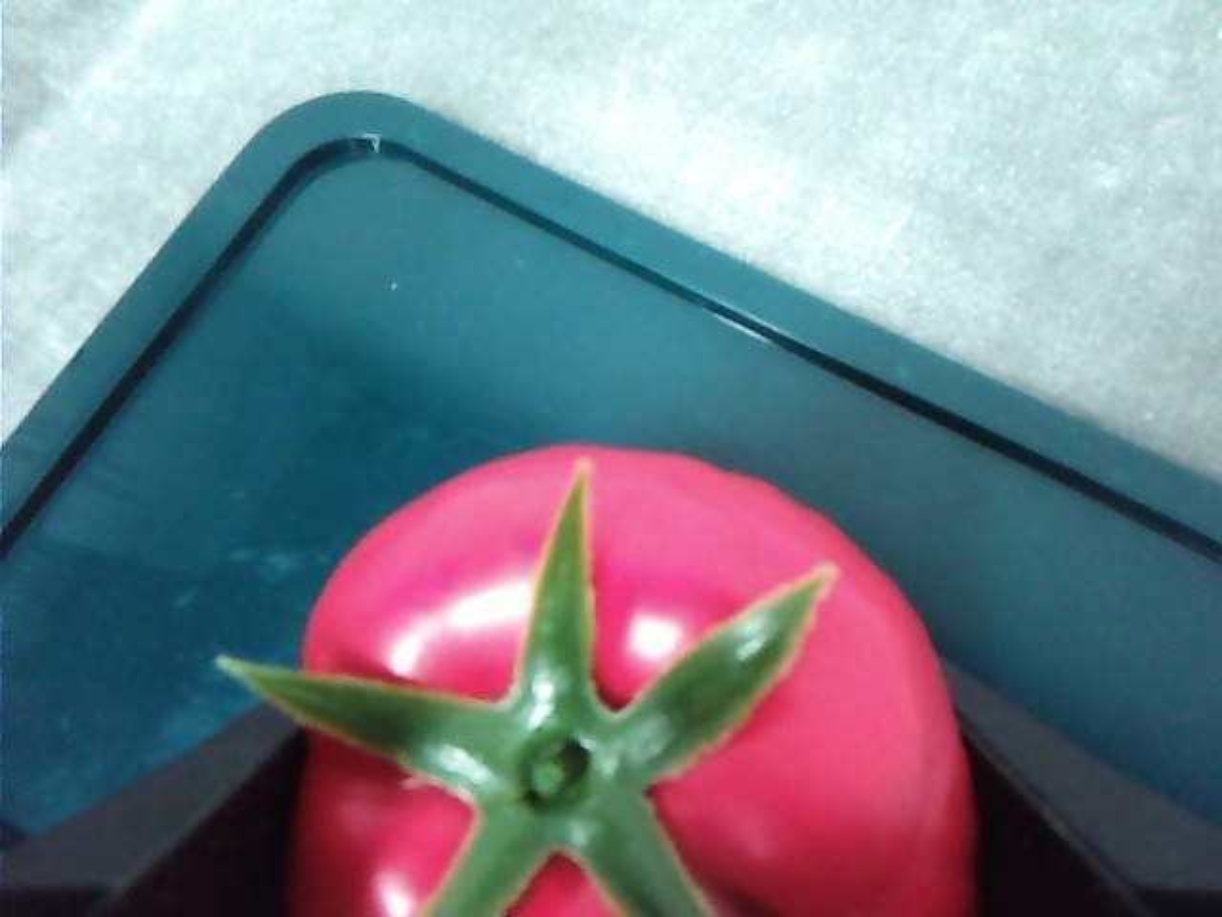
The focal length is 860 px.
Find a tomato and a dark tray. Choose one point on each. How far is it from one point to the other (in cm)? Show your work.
Tomato: at (821, 801), depth: about 7.6 cm
Dark tray: at (388, 306), depth: about 16.8 cm
Offset across the image: about 8.7 cm
Depth offset = 16.8 - 7.6 = 9.2 cm
Distance = sqrt(offset across the image^2 + depth offset^2) = sqrt(8.7^2 + 9.2^2) = 12.7 cm
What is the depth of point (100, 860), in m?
0.07
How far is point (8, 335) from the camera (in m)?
0.18
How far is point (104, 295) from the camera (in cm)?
17.7
